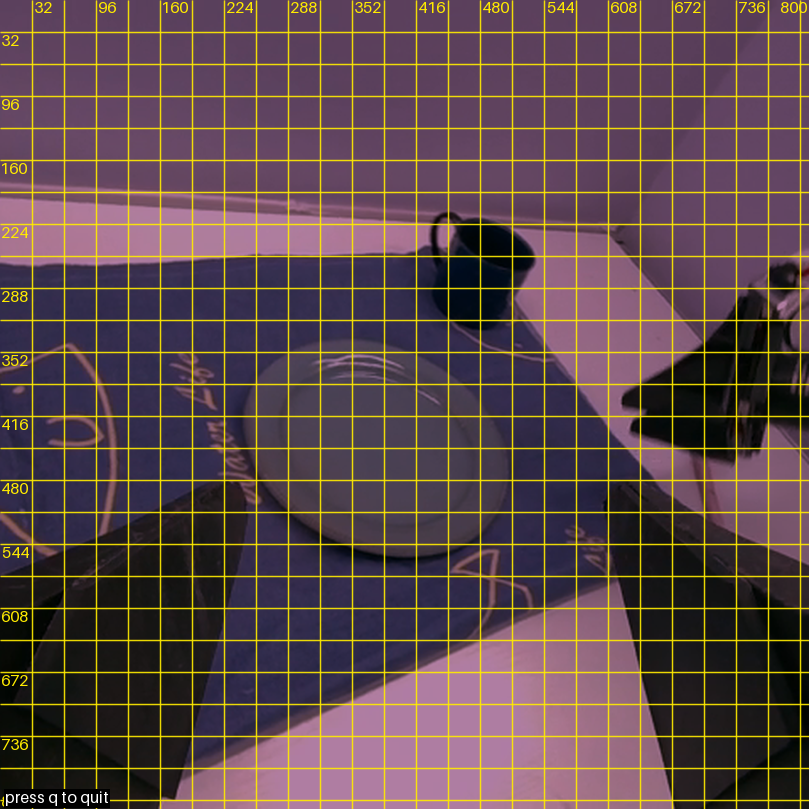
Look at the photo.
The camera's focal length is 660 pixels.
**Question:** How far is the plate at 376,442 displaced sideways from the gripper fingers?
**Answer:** 5.4cm left

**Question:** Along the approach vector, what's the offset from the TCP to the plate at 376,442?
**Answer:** 24.2cm

